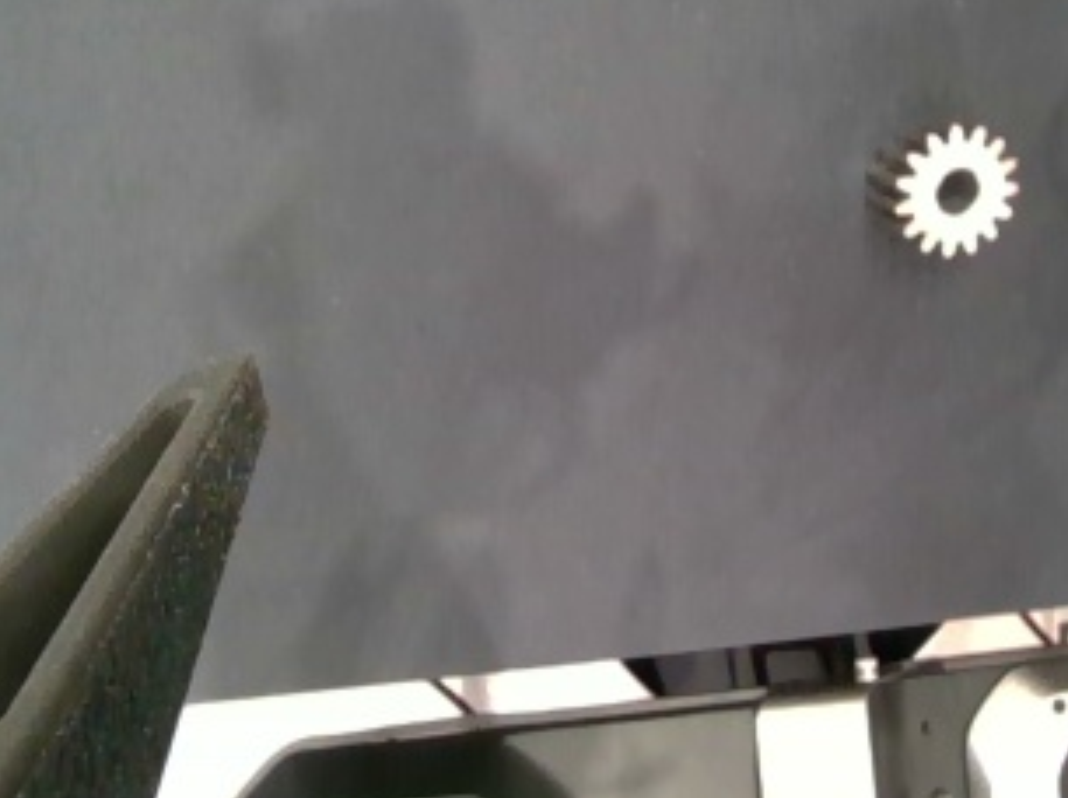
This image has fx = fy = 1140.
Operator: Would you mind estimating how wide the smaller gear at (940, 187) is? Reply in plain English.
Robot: 1.7 inches
